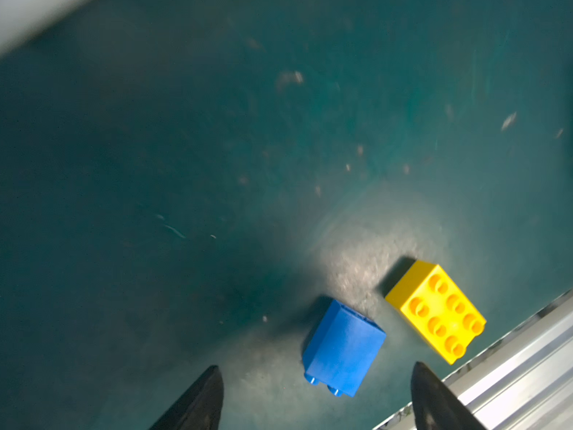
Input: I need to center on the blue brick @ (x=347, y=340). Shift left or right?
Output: right
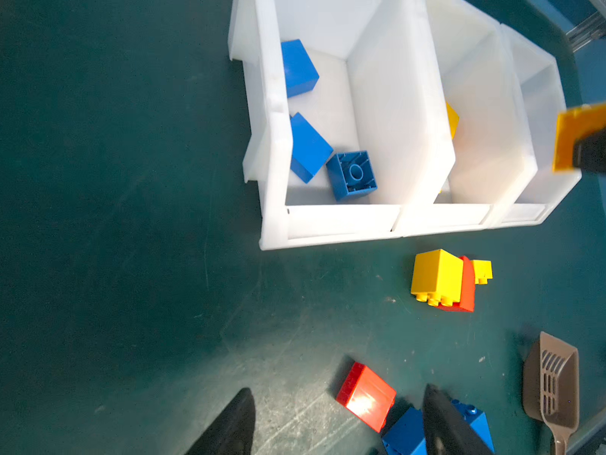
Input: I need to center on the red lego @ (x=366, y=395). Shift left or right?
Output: right
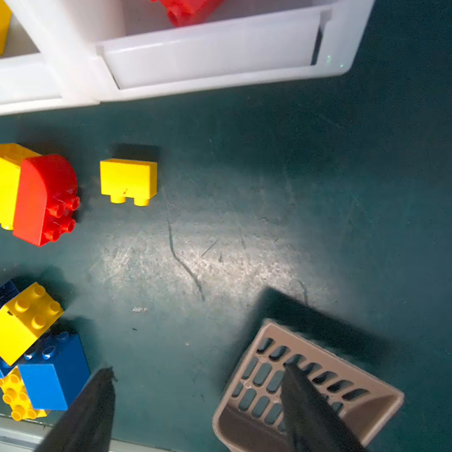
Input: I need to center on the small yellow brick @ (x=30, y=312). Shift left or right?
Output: left
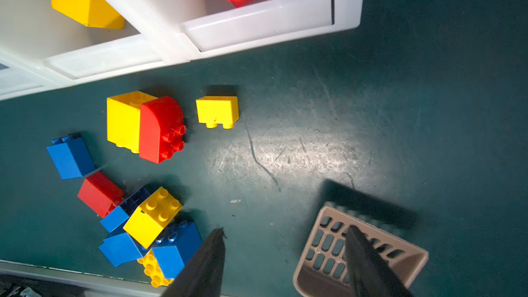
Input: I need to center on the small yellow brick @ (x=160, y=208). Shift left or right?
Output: left
